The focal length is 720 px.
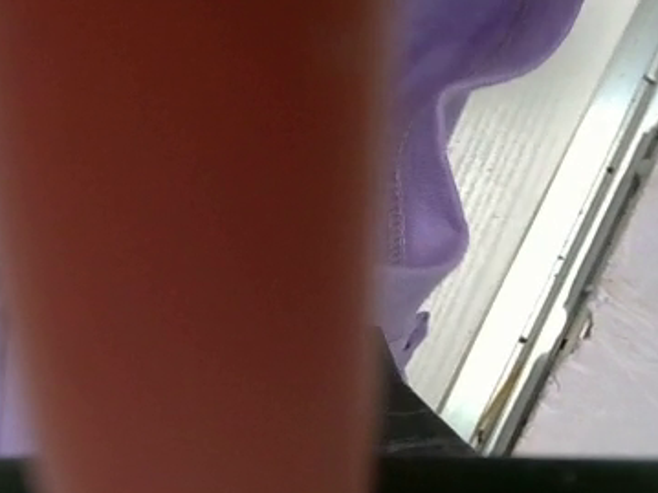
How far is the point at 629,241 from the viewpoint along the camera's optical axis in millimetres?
346

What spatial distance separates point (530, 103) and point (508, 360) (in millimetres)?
123

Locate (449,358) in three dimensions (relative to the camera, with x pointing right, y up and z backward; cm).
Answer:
(5.7, -5.2, -33.4)

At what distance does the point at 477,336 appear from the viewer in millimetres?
337

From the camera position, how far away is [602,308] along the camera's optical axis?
34.4cm

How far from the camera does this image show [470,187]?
1.102 feet

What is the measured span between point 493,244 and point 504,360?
0.055 meters

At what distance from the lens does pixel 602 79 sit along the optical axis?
1.140 feet

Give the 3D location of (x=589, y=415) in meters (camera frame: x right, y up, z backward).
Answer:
(0.126, -0.082, -0.342)

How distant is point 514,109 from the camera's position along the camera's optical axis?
340mm

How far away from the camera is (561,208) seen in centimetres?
34.5

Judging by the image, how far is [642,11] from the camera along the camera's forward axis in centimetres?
35.1

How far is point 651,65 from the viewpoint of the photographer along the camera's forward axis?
0.352 m

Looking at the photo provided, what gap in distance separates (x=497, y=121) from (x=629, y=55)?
7.8cm

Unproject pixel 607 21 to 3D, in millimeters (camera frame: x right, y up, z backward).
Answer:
(136, 110, -347)
